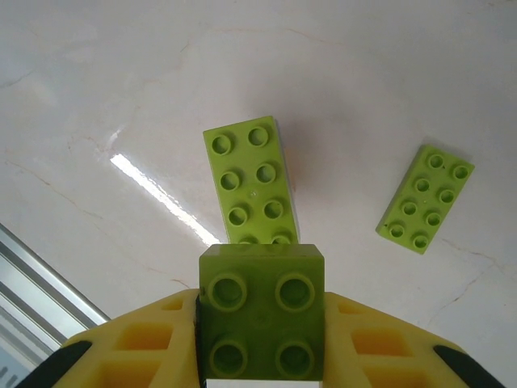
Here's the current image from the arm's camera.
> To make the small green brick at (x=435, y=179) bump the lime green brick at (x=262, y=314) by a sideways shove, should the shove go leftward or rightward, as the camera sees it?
leftward
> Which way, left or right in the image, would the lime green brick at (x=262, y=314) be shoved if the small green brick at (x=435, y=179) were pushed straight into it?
left
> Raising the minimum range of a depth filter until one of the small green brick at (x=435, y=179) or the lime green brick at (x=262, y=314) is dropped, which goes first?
the lime green brick
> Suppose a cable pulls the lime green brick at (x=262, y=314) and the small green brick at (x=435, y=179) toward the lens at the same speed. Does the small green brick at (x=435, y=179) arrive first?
no
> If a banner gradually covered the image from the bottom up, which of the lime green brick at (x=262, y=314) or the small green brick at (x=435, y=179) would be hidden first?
the lime green brick
